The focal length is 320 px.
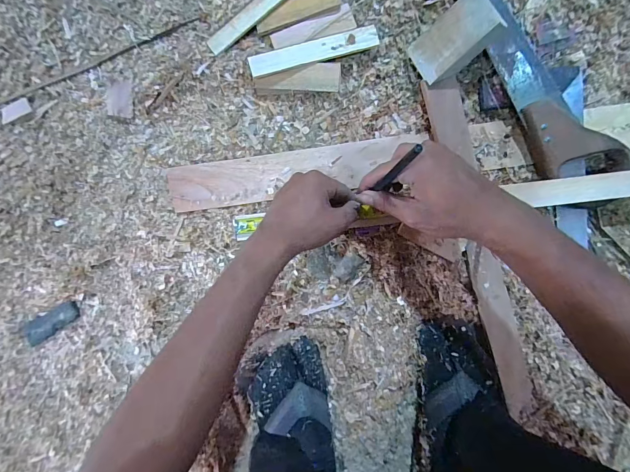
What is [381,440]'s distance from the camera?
41.5cm

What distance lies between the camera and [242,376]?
41.5cm

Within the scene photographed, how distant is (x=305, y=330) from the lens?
0.422 m

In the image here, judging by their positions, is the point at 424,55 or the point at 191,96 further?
the point at 191,96

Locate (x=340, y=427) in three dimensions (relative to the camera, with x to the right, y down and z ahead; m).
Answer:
(0.033, 0.243, 0.411)

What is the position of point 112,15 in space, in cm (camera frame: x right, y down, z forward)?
(-24.6, -26.7, 38.9)

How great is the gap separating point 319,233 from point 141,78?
29.4cm

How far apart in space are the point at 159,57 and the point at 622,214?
2.027 ft

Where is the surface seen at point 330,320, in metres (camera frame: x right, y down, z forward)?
(0.020, 0.107, 0.411)

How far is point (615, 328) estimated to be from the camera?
251mm

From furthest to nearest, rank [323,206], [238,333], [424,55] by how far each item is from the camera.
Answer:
[424,55] > [323,206] > [238,333]

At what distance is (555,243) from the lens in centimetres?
26.6

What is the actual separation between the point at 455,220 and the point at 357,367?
23.8 centimetres

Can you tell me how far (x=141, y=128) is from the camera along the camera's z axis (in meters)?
0.403

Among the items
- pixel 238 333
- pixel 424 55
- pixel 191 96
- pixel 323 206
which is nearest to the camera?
pixel 238 333

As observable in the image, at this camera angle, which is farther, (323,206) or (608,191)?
(608,191)

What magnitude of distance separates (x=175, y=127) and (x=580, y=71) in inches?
19.82

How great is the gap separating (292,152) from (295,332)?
0.229m

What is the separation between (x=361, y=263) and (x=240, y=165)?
19.3 cm

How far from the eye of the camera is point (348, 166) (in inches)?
15.90

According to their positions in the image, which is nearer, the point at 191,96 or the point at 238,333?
the point at 238,333

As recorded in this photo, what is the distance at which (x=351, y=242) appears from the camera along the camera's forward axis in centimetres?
39.7

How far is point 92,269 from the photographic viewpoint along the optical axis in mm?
408
